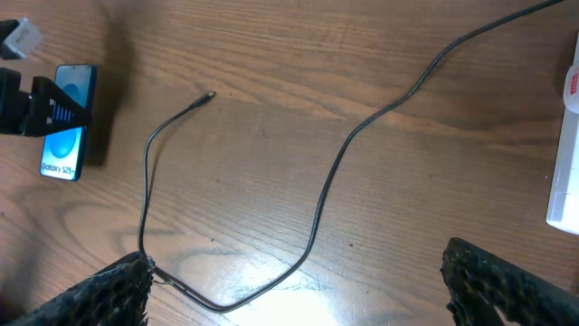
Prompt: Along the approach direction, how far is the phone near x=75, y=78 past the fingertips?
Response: The axial distance from the jaws to the phone near x=75, y=78 is 12.9 in.

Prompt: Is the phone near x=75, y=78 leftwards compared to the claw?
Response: yes

